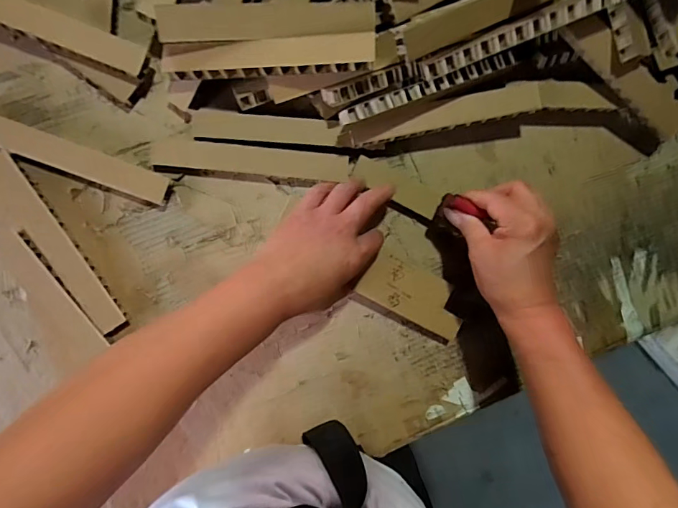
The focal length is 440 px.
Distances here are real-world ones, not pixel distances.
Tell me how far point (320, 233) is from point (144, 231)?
0.664 ft

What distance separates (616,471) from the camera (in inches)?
12.16

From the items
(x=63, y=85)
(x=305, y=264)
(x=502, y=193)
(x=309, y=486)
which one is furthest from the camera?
(x=63, y=85)

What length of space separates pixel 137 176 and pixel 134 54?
12.4 centimetres

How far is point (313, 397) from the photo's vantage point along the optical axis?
0.478 metres

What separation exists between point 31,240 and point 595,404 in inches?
21.00

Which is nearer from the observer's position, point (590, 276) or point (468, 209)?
point (468, 209)

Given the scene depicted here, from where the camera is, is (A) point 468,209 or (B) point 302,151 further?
(B) point 302,151

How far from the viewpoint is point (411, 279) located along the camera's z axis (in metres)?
0.469

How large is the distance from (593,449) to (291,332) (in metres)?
0.292

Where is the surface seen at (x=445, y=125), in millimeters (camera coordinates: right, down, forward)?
(112, -135, 466)

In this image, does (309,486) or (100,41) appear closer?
(309,486)

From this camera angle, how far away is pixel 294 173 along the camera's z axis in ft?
1.546

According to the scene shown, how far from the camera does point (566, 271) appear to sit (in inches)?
20.45

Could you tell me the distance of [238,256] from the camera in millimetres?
469

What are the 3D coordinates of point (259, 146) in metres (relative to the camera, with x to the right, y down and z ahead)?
(-0.085, -0.115, 0.471)

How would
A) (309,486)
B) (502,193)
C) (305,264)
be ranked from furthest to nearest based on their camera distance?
(502,193), (305,264), (309,486)

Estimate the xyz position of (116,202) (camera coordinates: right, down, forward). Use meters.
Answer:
(-0.232, -0.053, 0.458)

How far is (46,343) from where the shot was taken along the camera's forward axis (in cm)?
43.7

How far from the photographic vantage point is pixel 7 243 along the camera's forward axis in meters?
0.436

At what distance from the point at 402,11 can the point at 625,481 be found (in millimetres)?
438

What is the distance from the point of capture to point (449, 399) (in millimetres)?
496

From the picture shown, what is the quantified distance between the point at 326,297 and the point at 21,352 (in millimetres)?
323
